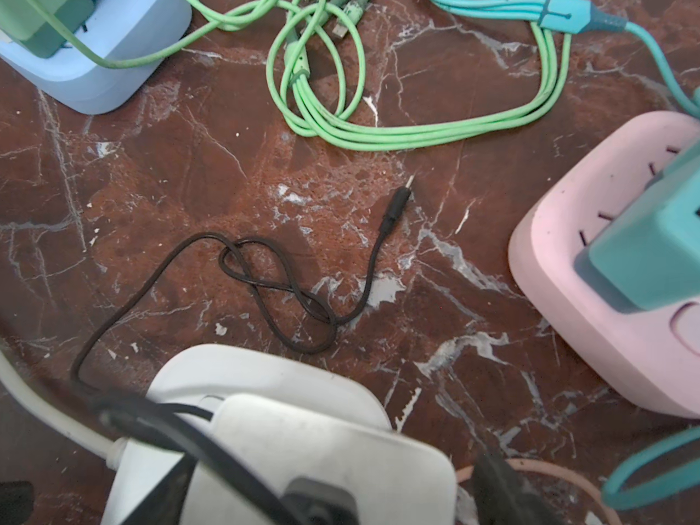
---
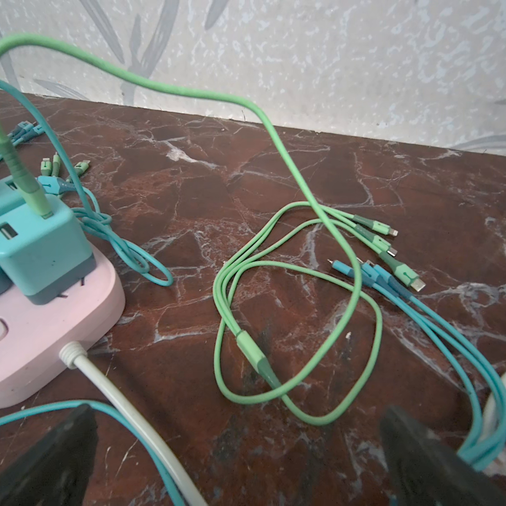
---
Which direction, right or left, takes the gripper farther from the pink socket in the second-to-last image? Left.
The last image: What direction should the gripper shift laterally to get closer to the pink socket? Left.
